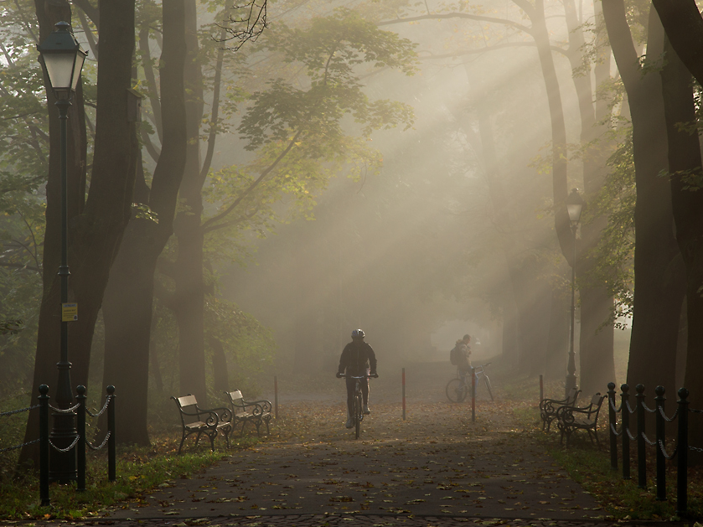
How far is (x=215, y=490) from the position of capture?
1817 centimetres

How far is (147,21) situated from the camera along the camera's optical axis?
1423 inches

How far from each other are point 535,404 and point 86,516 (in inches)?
1263

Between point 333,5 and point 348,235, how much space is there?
13.5 metres

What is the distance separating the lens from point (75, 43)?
65.1 ft

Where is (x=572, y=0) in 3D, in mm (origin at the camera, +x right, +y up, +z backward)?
(6412, 7626, -45639)

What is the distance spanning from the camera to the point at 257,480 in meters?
19.7

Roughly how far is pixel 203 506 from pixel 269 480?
365 cm

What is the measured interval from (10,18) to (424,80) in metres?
38.9

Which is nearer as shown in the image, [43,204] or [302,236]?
[43,204]

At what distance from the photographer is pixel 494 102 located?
64.8 meters

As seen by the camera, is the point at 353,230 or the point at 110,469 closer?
the point at 110,469

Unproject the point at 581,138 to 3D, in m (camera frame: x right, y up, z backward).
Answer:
(6.60, 3.59, -45.24)

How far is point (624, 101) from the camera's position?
42365 mm

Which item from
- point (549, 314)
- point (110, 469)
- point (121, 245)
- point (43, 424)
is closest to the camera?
point (43, 424)

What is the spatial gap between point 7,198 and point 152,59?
612cm

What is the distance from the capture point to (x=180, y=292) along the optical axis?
38.0 m

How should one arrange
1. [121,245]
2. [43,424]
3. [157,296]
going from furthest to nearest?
[157,296] > [121,245] > [43,424]

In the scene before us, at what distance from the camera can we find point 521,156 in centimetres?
6833

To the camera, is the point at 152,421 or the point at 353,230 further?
the point at 353,230

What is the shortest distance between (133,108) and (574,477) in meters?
9.28

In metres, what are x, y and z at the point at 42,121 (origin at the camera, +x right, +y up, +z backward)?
(-7.72, 3.54, -39.28)

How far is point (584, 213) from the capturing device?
41520mm
